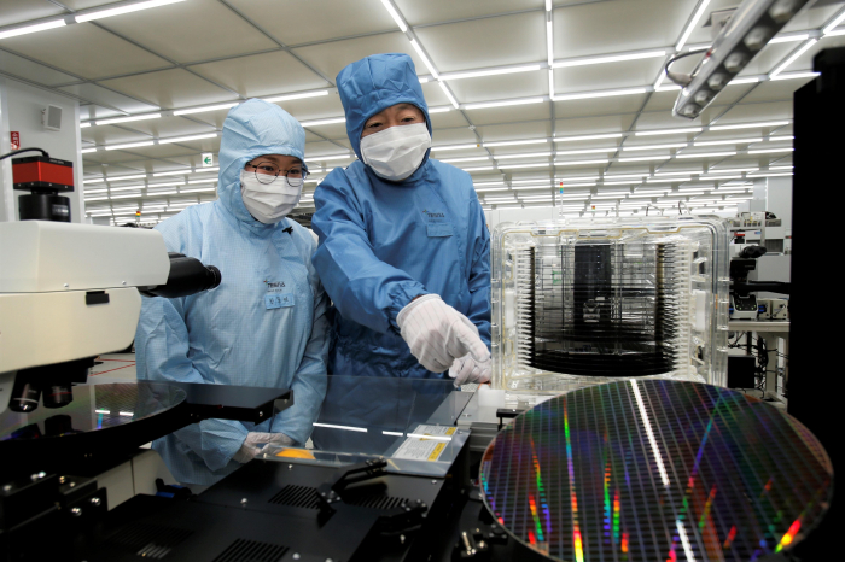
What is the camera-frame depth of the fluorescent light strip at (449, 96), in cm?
514.5
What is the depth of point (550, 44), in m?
3.923
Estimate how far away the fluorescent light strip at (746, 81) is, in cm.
487.1
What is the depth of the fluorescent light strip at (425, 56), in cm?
421.9
